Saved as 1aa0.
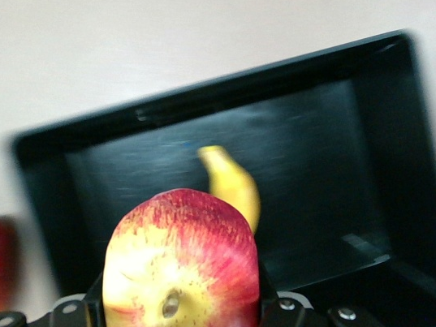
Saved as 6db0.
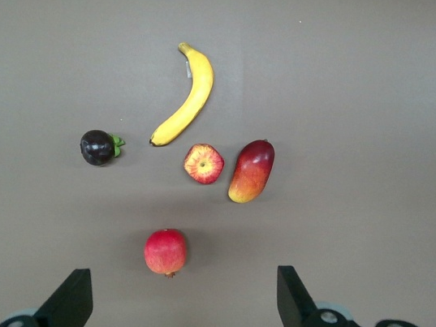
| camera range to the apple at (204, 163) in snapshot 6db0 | 0.541m |
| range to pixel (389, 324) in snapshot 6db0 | 0.104m |
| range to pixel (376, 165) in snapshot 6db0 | 0.620m |
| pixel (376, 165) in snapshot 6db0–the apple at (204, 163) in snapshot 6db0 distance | 0.340m |
